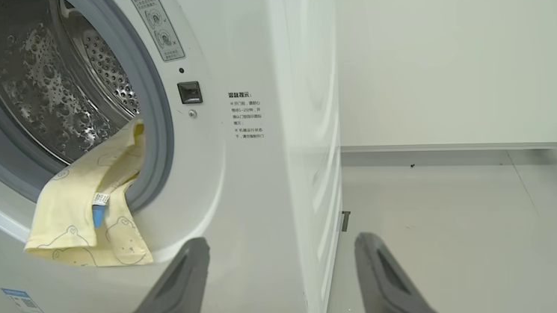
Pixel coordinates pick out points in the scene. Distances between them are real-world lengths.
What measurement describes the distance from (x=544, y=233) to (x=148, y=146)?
829mm

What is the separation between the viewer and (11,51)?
1.840 ft

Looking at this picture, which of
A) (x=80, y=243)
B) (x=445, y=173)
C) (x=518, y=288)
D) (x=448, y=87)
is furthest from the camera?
(x=445, y=173)

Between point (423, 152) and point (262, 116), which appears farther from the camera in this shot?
point (423, 152)

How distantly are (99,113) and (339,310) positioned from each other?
583mm

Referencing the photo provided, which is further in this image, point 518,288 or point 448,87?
point 448,87

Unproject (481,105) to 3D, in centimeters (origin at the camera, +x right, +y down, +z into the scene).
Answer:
(51.1, -12.7, 92.6)

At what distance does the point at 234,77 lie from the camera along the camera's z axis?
0.343m

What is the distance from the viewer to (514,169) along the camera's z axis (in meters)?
0.989

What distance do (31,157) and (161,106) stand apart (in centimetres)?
29.0

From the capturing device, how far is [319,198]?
1.811ft

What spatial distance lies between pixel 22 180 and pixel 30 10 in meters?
0.275

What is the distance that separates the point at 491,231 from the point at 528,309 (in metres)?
0.218

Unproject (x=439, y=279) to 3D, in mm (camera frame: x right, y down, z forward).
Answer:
(323, 244, 703)

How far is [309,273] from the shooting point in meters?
0.486

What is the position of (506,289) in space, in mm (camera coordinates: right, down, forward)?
(434, 251, 660)

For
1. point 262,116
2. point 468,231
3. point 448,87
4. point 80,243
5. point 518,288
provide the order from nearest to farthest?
point 262,116 → point 80,243 → point 518,288 → point 468,231 → point 448,87

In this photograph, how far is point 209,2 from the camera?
1.041ft

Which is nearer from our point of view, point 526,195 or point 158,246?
point 158,246

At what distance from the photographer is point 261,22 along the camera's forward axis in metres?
0.315

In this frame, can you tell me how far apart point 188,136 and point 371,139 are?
69.4cm

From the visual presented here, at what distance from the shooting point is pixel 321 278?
580 mm

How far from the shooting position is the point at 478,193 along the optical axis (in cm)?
92.5
